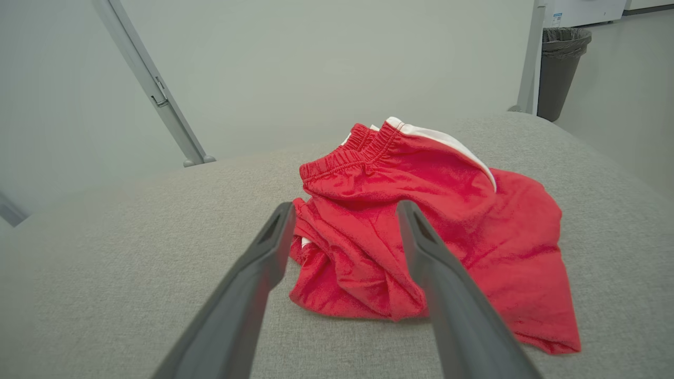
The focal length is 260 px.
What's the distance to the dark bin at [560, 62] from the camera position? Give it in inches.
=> Looks like 35.9 in.
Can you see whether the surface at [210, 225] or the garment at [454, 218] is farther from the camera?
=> I'd go with the surface at [210, 225].
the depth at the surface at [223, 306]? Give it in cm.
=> Maybe 6.4 cm.
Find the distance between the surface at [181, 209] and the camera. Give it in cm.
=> That's 34.7 cm.
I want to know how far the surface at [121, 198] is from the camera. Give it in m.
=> Its depth is about 0.431 m.
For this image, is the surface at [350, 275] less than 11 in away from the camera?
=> Yes.
